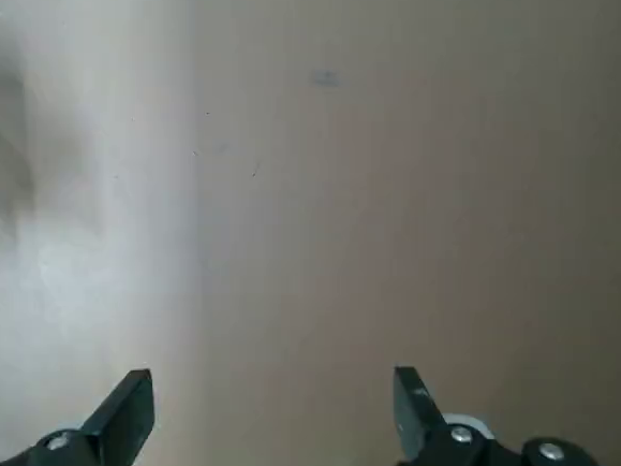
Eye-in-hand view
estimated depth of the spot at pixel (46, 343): 614 mm.
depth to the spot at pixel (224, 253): 585 mm.
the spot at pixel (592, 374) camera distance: 619 mm.
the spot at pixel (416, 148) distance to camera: 558 mm.
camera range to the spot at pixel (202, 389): 627 mm.
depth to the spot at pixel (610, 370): 618 mm.
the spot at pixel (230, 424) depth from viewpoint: 638 mm.
